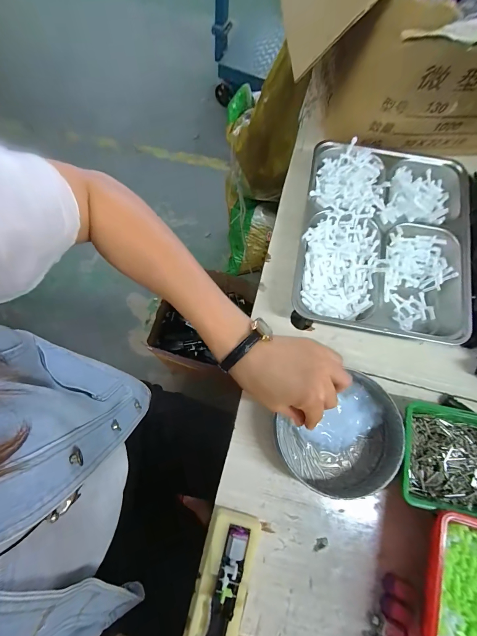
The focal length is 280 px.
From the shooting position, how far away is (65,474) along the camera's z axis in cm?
20.8

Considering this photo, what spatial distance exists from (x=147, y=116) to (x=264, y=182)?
3.367 feet

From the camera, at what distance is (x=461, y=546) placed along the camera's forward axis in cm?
26.8

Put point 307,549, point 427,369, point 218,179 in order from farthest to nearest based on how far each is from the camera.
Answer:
1. point 218,179
2. point 427,369
3. point 307,549

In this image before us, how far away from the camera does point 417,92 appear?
0.400 m

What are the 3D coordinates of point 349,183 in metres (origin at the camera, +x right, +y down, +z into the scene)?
(0.152, -0.180, 0.437)

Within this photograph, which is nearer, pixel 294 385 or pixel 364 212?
pixel 294 385

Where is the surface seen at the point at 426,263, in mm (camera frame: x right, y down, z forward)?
(257, -67, 420)

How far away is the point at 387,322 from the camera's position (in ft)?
1.172

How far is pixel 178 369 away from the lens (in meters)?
1.028

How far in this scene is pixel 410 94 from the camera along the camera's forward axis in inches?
15.84

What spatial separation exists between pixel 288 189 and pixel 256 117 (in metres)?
0.205

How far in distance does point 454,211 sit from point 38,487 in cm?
58.4

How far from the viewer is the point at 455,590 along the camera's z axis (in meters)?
0.258

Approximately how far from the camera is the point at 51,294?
1.099 metres

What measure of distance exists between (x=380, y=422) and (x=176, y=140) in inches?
60.25

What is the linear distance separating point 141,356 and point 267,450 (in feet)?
2.808

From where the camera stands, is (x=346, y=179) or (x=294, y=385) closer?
(x=294, y=385)

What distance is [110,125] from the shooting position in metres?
1.400

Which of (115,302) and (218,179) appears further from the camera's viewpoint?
(218,179)

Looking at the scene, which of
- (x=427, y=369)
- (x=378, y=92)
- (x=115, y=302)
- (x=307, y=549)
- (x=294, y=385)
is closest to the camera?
(x=294, y=385)

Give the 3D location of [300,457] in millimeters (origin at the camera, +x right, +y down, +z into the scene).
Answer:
(73, 173, 326)

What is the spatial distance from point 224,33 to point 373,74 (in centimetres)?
143.9
